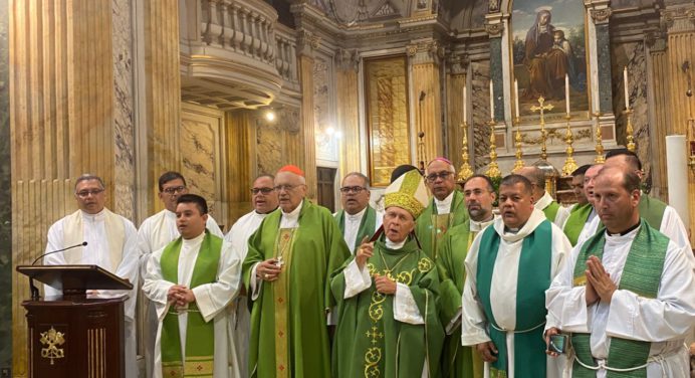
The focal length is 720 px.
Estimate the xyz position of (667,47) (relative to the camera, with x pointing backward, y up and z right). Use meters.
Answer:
(-13.52, 2.65, 6.00)

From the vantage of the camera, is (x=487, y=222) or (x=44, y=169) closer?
(x=487, y=222)

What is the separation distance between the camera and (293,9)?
41.6 feet

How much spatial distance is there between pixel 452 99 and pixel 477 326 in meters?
11.7

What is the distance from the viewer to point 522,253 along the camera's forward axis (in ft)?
13.3

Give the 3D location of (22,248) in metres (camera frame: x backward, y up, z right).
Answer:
(-5.72, -0.47, -2.58)

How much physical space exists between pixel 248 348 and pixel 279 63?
7.48 meters

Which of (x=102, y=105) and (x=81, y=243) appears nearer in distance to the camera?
(x=81, y=243)

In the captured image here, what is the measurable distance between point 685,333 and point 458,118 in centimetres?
1248

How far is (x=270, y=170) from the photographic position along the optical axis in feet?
40.1

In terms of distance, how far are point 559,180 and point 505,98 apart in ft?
11.1

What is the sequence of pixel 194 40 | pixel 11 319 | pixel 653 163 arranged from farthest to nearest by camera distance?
1. pixel 653 163
2. pixel 194 40
3. pixel 11 319

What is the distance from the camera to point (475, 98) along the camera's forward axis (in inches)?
606

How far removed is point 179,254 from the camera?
16.8 feet

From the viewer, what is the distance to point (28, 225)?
5.73 m

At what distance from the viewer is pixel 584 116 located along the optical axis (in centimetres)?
1368

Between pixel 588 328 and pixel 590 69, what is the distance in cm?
1121

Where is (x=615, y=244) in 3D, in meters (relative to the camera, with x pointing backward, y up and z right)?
(-3.38, -0.26, 1.26)

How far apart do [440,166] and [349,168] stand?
929 cm

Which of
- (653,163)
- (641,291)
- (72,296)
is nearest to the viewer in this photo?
(641,291)

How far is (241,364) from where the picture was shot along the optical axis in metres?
5.51

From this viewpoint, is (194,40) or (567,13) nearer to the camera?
(194,40)

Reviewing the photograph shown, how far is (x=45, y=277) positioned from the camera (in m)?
4.46
